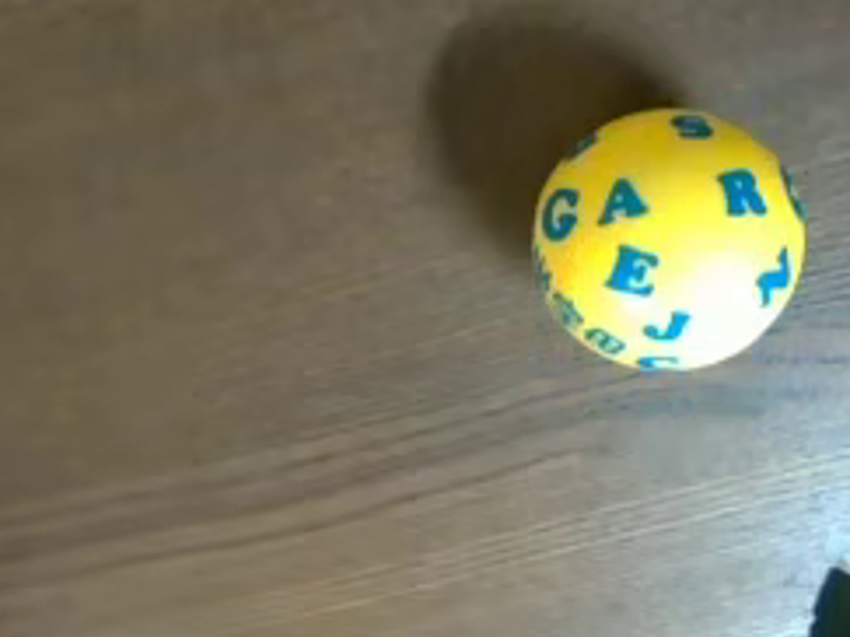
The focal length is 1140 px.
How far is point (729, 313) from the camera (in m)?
0.264
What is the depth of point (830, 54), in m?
0.314
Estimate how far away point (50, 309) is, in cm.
34.0
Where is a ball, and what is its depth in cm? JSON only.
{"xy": [666, 250], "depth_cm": 26.1}
